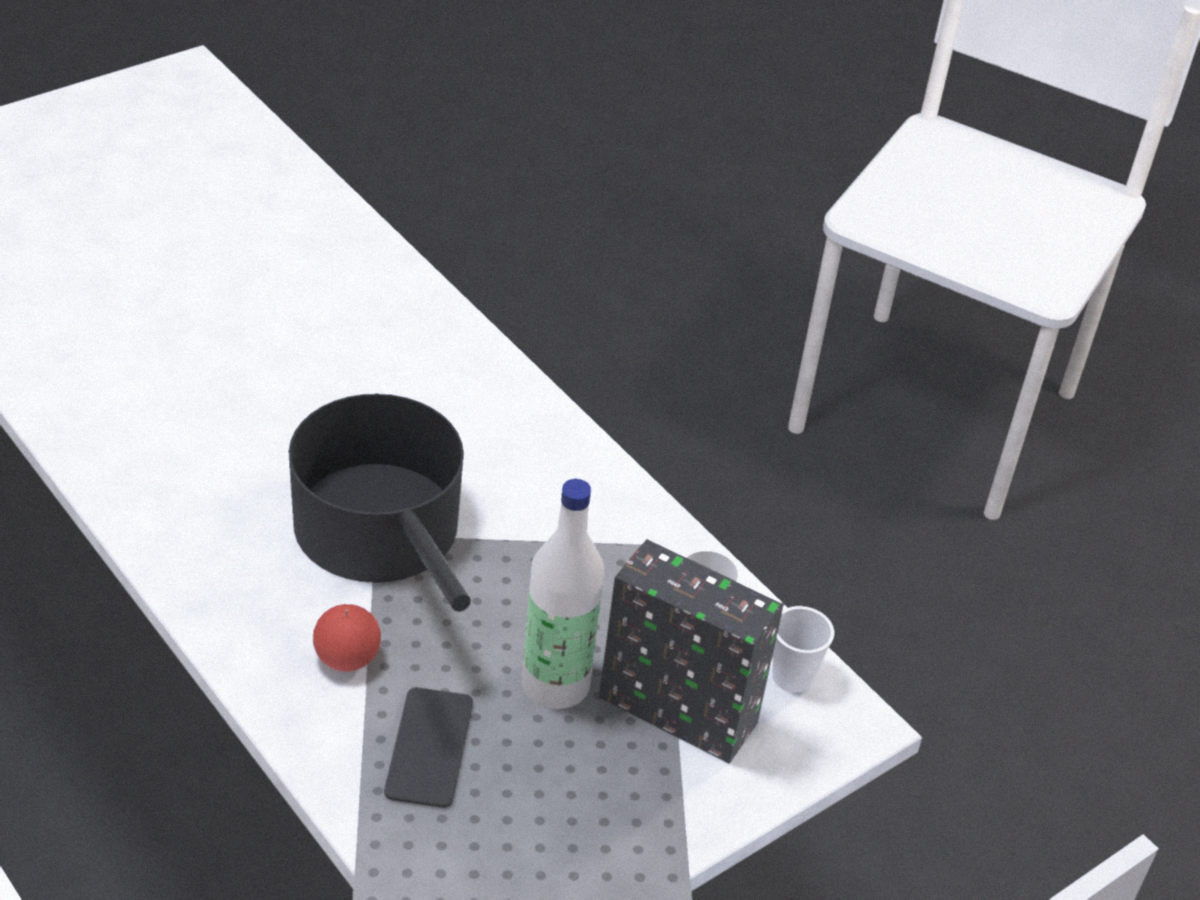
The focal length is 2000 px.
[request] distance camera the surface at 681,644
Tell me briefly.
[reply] 2.07 metres.
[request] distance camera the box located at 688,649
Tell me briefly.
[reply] 2.07 metres.
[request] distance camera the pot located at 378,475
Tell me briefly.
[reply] 2.42 metres.
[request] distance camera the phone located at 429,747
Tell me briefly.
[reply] 2.12 metres.
